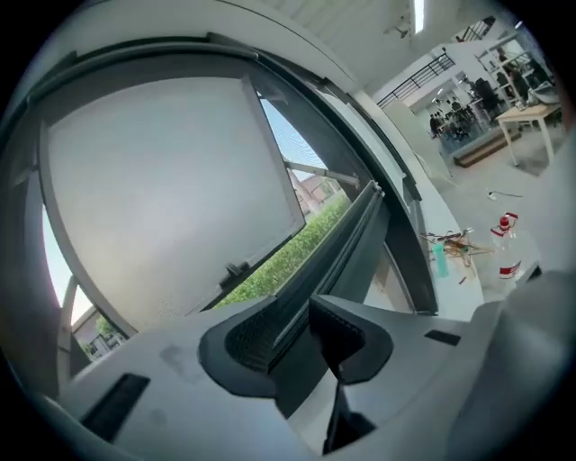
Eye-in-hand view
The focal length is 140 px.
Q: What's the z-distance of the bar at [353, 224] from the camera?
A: approx. 21.3cm
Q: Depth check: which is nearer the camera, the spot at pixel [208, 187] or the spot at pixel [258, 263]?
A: the spot at pixel [208, 187]
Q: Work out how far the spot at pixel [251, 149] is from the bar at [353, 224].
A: approx. 46.4cm
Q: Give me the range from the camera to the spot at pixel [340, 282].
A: approx. 15.6cm
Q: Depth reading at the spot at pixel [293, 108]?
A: approx. 38.3cm
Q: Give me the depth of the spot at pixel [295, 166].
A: approx. 51.8cm
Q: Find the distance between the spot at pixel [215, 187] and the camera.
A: approx. 38.7cm
